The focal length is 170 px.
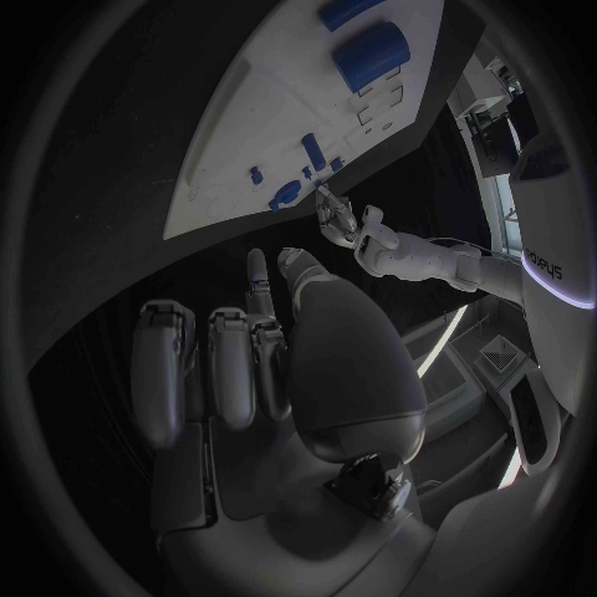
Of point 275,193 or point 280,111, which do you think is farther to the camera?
point 275,193

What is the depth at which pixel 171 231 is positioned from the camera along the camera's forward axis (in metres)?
0.187

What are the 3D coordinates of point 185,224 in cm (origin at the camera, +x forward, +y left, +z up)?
(20.0, 15.3, 8.3)

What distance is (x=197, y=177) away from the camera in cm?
12.0

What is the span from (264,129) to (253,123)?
0.017 m

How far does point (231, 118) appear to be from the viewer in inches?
3.51

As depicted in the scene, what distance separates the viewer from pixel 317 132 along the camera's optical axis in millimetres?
164

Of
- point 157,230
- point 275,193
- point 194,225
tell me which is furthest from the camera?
point 275,193

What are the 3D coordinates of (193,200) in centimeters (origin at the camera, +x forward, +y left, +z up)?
(16.7, 12.0, 9.3)

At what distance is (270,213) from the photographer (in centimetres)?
42.3

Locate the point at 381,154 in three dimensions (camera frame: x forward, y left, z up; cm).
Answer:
(40.8, -27.0, 35.7)

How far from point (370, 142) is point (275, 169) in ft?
0.764

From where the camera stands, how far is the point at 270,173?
208 mm

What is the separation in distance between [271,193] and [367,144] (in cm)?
22.6

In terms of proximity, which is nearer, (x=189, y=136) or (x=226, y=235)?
(x=189, y=136)

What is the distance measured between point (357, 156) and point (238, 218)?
29.7 cm

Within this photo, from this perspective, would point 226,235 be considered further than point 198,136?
Yes

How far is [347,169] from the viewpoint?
0.412 metres

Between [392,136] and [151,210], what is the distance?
1.615 ft

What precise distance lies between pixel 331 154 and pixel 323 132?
10.6 centimetres

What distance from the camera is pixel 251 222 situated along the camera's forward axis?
0.398m

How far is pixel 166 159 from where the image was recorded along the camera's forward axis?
0.099 metres

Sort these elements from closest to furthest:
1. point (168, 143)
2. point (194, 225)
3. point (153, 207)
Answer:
point (168, 143), point (153, 207), point (194, 225)
